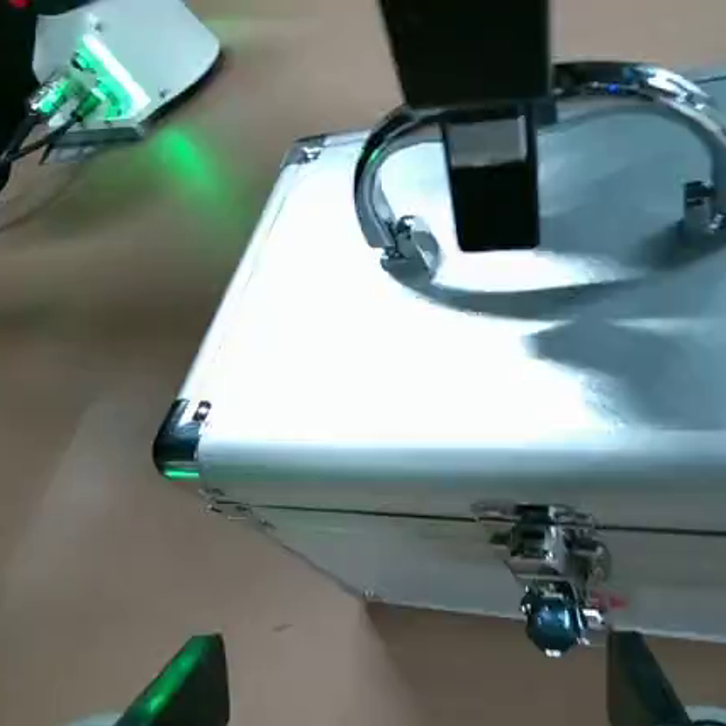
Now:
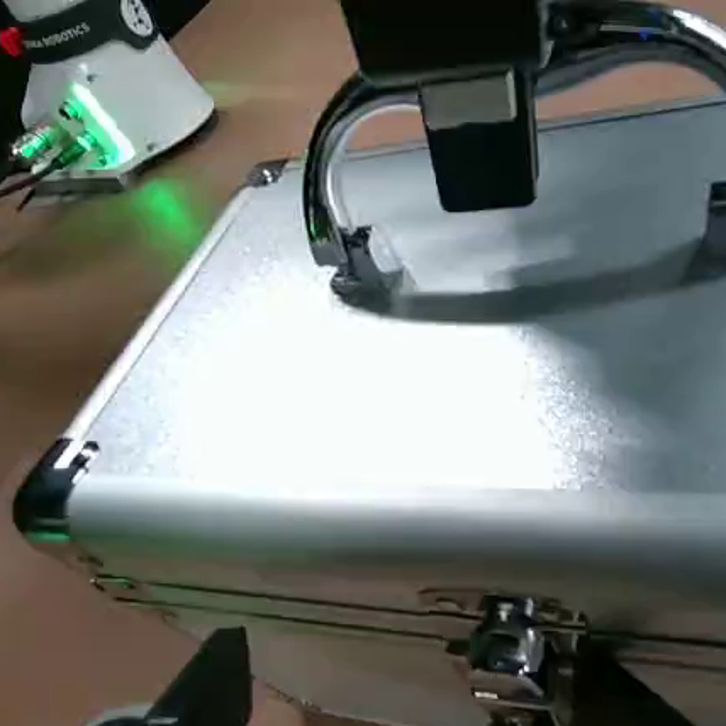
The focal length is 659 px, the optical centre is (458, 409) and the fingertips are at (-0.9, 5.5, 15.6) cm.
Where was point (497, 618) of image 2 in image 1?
[527, 521]
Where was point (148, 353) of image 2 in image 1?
[235, 319]
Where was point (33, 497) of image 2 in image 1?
[167, 446]
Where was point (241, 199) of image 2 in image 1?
[287, 176]
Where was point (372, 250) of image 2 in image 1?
[413, 236]
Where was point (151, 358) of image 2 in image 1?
[238, 324]
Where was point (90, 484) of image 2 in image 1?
[215, 435]
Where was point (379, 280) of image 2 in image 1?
[421, 259]
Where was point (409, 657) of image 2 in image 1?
[461, 547]
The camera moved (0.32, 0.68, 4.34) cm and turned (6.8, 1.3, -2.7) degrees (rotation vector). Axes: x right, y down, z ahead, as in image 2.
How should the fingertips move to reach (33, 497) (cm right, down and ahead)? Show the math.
Match in image 1: (167, 446)
Lens distortion: small
With the camera's turn undone = (167, 446) rotated by (-6.8, -1.3, 2.7) degrees = (142, 512)
Parallax in x = 142 − 33 = 109 px
Pixels from centre = 142 − 458 = -316 px
Depth = (focal length × move right − pixels from centre × move ahead) / parallax = (659 × 0.32 − (-316) × 4.34) / 109 = (210.88 − (-1371.44)) / 109 = 1582.32 / 109 = 14.5 cm
Right of the camera ≈ -9.5 cm
Down from the camera ≈ 2.0 cm
From the fingertips = (right, down, depth) − fingertips = (-9.5, 2.0, 14.5) − (-0.9, 5.5, 15.6) = (-8.6, -3.5, -1.1) cm
Between the fingers? no
